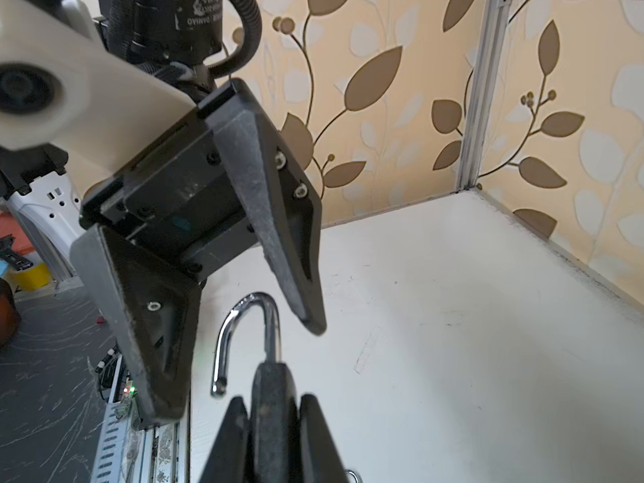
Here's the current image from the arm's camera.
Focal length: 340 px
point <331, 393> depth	51.5 centimetres
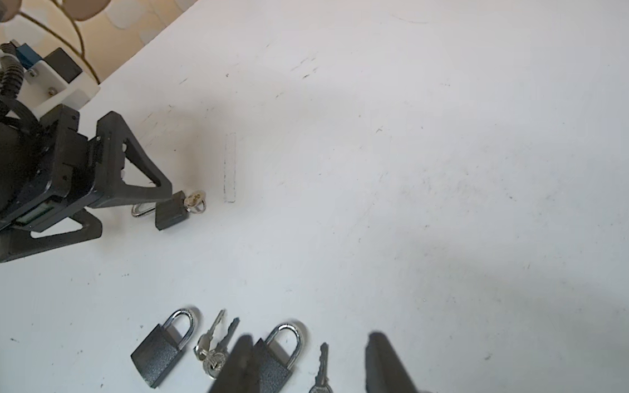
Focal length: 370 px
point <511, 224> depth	29.0 centimetres
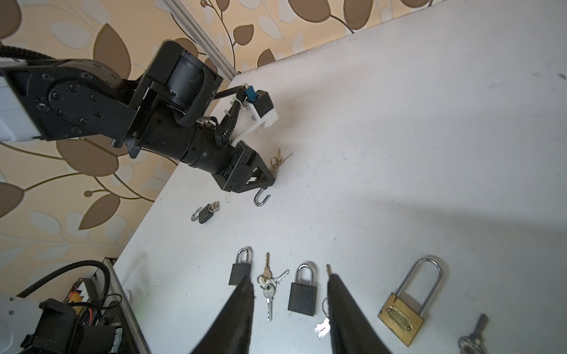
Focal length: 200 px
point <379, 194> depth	25.3 centimetres
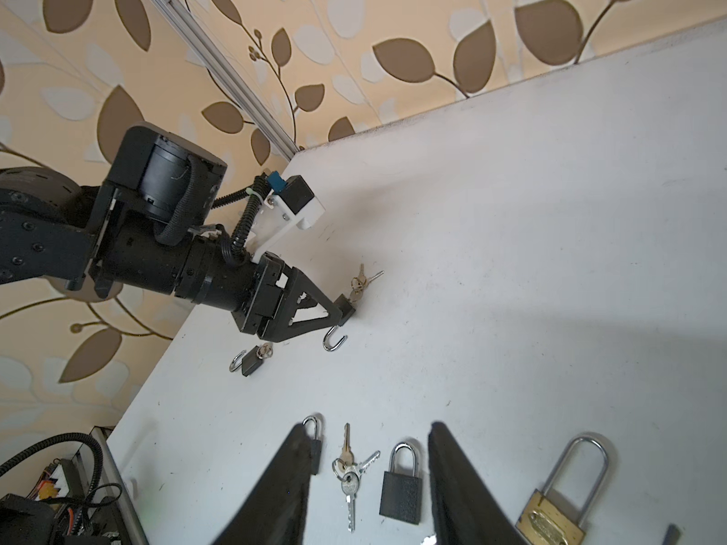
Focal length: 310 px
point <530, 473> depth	21.2 centimetres
